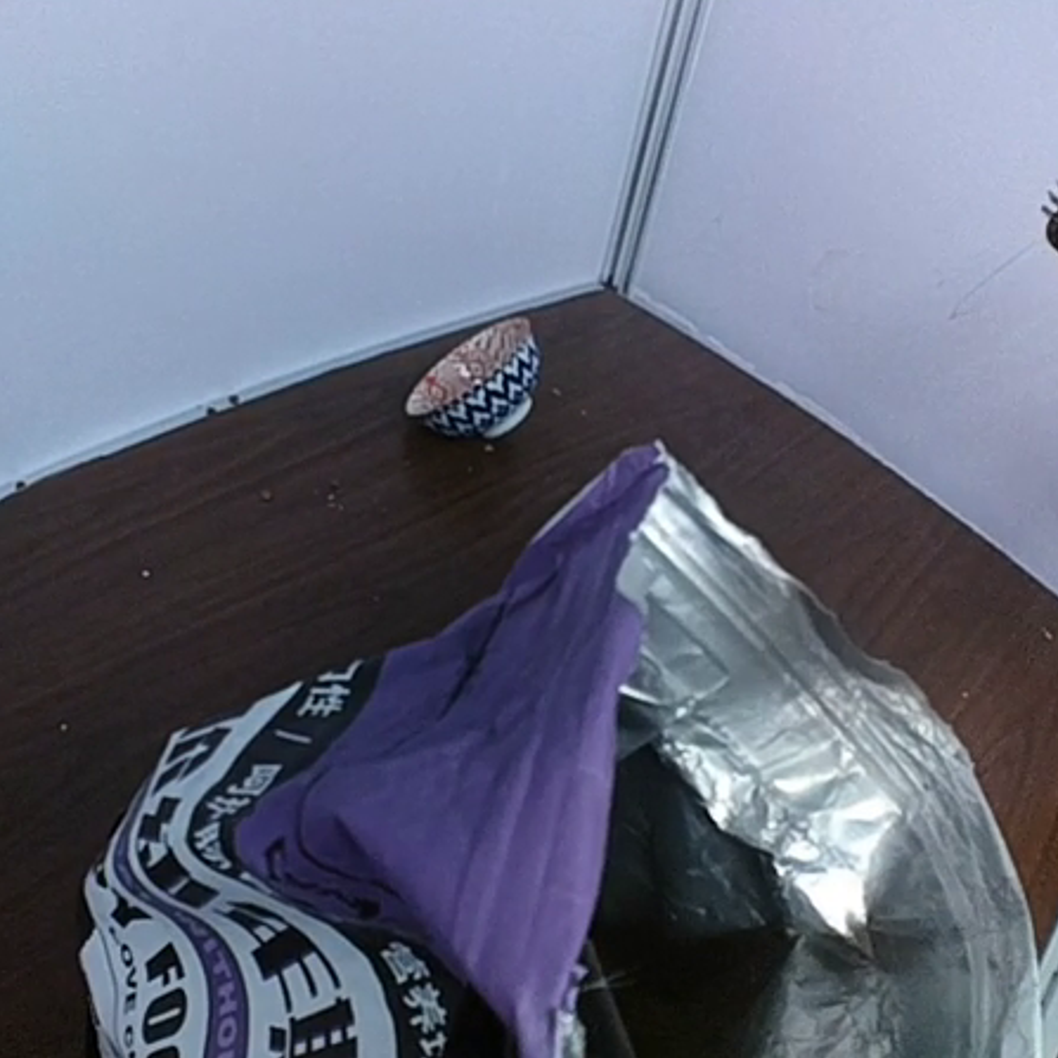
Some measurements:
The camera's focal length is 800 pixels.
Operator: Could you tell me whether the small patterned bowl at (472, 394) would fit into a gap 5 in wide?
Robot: yes
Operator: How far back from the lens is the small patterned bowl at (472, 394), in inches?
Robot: Estimated at 22.0 in.
